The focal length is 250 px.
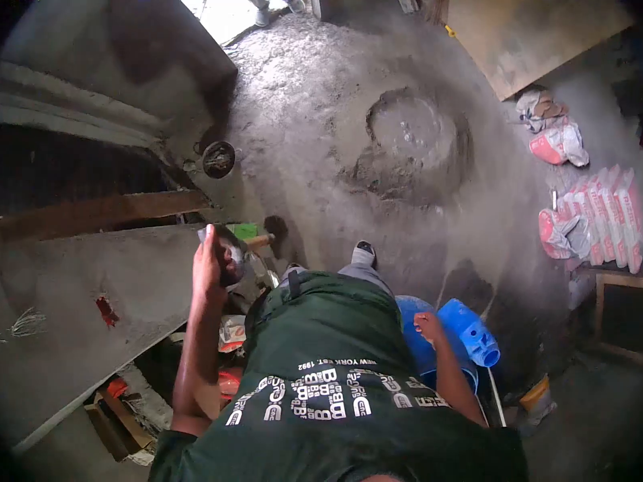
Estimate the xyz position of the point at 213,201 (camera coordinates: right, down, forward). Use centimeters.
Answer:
(-65.7, -23.8, 139.7)

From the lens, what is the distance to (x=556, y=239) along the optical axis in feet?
3.417

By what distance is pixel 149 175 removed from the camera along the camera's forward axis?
48.03 inches

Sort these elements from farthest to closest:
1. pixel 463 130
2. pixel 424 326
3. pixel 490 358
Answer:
pixel 463 130
pixel 490 358
pixel 424 326

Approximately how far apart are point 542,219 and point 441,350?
4.708 ft

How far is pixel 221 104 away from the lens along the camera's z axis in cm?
130.6

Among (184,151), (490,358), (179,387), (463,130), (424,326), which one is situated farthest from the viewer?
(184,151)

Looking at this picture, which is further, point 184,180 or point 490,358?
point 184,180

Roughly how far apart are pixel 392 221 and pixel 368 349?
1.090 metres

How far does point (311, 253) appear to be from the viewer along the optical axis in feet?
4.786

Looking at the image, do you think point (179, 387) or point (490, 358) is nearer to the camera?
point (179, 387)

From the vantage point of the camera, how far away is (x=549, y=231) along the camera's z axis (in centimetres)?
111.7

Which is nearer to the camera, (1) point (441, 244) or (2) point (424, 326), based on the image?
(2) point (424, 326)

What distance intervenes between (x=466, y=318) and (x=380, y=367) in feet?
3.540

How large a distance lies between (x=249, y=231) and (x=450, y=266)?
1.246 meters

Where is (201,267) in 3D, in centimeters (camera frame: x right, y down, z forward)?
(-19.7, 4.4, 36.8)

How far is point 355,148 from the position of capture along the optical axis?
1.261 meters

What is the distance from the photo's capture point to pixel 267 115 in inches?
52.44

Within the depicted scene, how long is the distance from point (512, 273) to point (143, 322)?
6.361 ft

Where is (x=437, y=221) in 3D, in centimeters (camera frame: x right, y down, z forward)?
(65.8, -11.3, 129.7)

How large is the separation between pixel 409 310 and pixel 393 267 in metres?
0.440

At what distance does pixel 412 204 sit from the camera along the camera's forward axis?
4.211ft

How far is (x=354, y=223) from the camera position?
1.379 m
